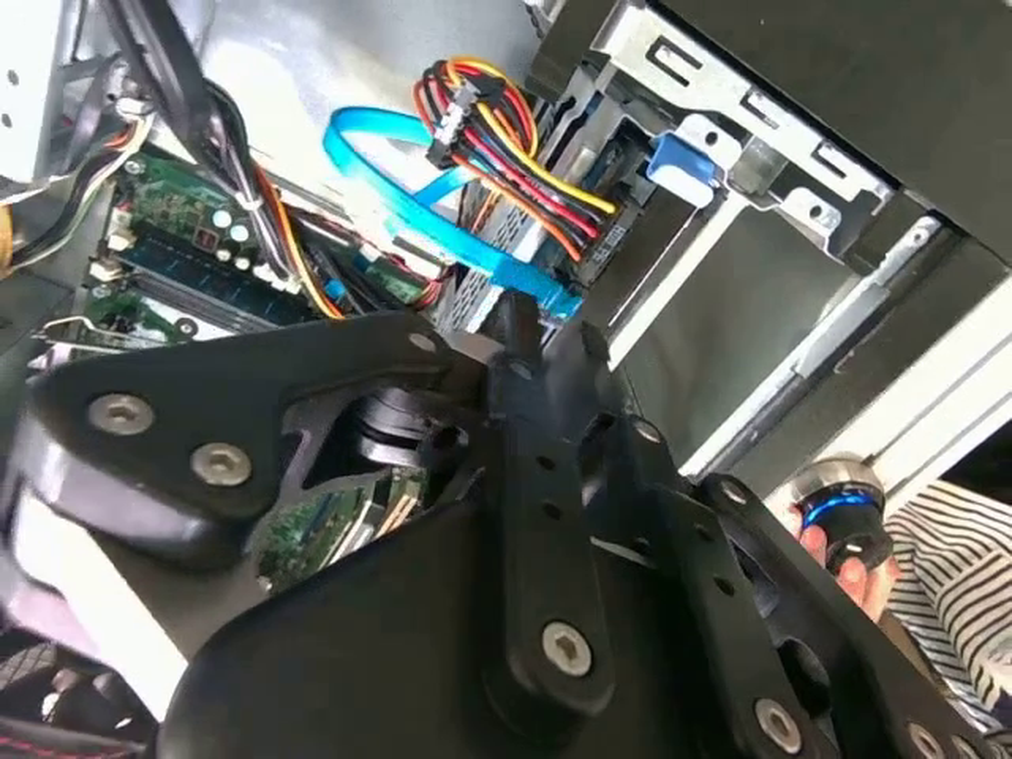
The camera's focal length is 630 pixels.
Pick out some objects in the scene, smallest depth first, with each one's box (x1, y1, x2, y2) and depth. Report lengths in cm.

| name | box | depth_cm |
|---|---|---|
| metal drive bracket | [591, 0, 890, 202] | 13.0 |
| multicolored power cable | [413, 57, 615, 261] | 15.6 |
| blue flat cable | [384, 166, 473, 236] | 23.8 |
| green circuit board | [117, 152, 258, 253] | 29.2 |
| black cable bundle | [9, 152, 117, 267] | 29.2 |
| green circuit board | [81, 283, 191, 349] | 31.9 |
| green circuit board | [258, 470, 425, 593] | 42.0 |

